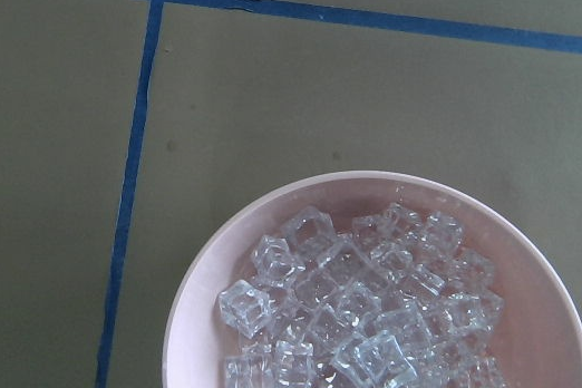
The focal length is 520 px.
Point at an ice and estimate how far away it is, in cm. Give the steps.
Location: (243, 302)
Edges: (222, 292), (268, 322)
Size in pixels = √((268 - 222)² + (322 - 292)²) = 55 px
Physical size ≈ 3.2 cm
Depth = focal length · physical size / size in pixels = 520 · 3.2 / 55 = 30.3 cm
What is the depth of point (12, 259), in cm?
38.2
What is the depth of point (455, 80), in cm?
33.0
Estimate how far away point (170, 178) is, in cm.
36.1
